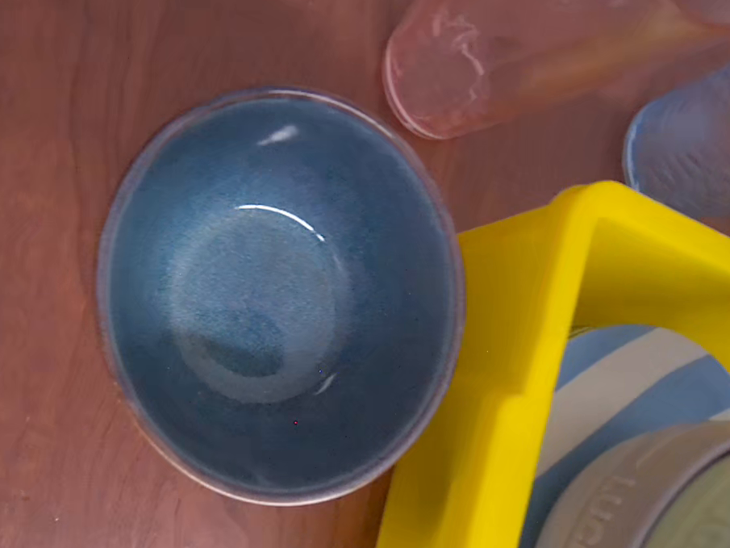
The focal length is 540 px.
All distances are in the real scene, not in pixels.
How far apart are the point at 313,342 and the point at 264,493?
8.7 cm

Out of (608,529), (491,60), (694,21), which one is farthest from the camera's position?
(491,60)

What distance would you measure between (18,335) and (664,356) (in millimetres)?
311

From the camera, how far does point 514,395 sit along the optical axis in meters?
0.201

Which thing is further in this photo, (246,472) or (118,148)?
(118,148)

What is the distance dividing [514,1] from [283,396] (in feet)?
0.559

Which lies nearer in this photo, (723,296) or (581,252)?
(581,252)

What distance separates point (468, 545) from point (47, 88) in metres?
0.243

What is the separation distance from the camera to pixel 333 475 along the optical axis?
0.676 feet

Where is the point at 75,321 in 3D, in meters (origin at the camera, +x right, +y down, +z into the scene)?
(-0.130, 0.020, 0.225)

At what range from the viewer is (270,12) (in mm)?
276

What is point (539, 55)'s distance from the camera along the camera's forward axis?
0.710ft

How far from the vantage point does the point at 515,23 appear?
21.4 centimetres

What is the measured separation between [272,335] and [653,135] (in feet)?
0.770

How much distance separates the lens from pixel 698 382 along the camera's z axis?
30.8 cm

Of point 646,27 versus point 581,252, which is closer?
point 646,27

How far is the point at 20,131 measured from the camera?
0.221m

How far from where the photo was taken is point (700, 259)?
0.244 m

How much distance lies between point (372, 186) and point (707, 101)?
0.603ft

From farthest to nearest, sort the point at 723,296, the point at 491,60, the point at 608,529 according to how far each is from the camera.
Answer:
the point at 723,296, the point at 491,60, the point at 608,529

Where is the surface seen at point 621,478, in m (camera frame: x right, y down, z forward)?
(0.097, 0.076, 0.221)

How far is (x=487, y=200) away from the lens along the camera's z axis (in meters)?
0.327

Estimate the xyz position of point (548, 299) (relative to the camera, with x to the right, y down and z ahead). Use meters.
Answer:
(0.063, 0.011, 0.208)
